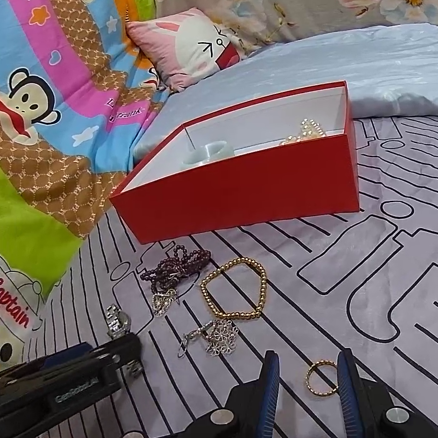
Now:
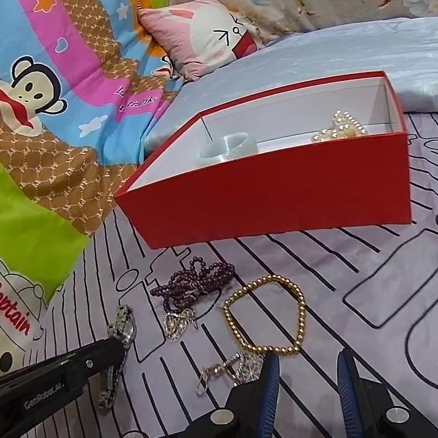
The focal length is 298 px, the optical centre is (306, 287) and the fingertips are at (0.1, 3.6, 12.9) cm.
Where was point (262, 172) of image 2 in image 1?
[237, 173]
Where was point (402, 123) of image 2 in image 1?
[351, 127]
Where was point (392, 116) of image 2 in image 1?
[344, 121]
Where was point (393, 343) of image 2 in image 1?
[337, 306]
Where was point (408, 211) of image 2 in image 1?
[356, 201]
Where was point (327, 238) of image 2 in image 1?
[288, 226]
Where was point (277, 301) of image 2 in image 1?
[244, 278]
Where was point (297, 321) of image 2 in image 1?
[259, 292]
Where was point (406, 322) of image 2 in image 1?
[348, 288]
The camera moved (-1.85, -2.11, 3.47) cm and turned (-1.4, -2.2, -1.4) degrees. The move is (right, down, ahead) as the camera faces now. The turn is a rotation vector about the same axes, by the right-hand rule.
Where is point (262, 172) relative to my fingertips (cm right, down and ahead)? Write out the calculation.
Match in image 1: (237, 173)
Lens distortion: too large to triangulate
Estimated depth ≈ 17.0 cm
Right of the camera ≈ -2.7 cm
Down from the camera ≈ -7.0 cm
From the fingertips = (right, down, depth) - fingertips = (-2.7, -7.0, 17.0) - (0.1, 3.6, 12.9) = (-2.8, -10.6, 4.1) cm
Between the fingers? no
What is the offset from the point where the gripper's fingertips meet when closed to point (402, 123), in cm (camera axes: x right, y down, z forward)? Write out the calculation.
Match in image 1: (351, 127)
Lens distortion: too large to triangulate
Estimated depth ≈ 14.8 cm
Right of the camera ≈ 5.6 cm
Down from the camera ≈ -9.5 cm
From the fingertips = (right, down, depth) - fingertips = (5.6, -9.5, 14.8) - (0.1, 3.6, 12.9) = (5.5, -13.1, 1.9) cm
Between the fingers? no
